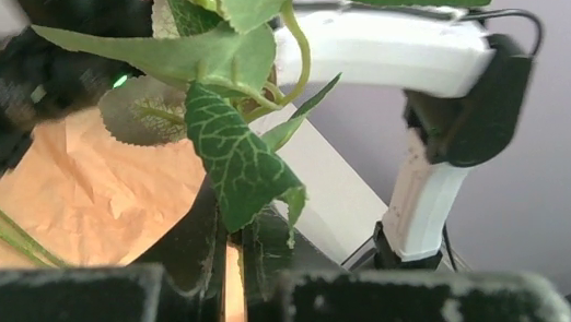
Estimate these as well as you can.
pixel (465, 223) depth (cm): 92.2
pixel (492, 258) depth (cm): 91.5
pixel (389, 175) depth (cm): 98.2
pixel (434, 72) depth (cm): 36.1
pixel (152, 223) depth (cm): 55.9
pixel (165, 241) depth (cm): 9.0
